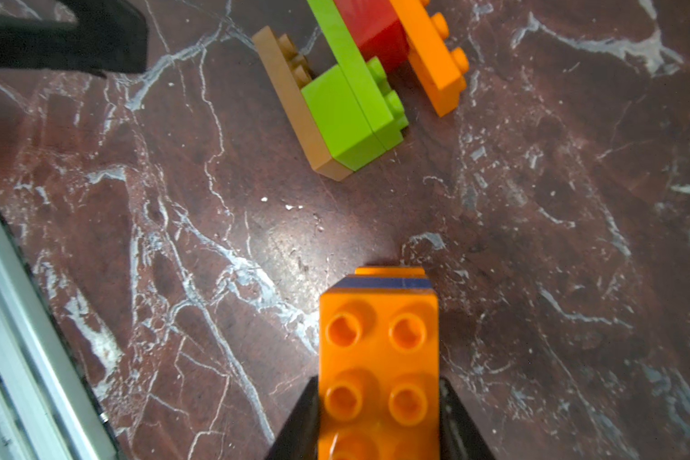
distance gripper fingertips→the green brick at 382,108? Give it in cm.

~9.5 centimetres

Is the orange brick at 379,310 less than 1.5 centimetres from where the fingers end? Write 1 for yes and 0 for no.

0

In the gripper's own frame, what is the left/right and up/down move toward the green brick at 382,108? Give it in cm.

right: 0.1 centimetres; up: 7.0 centimetres

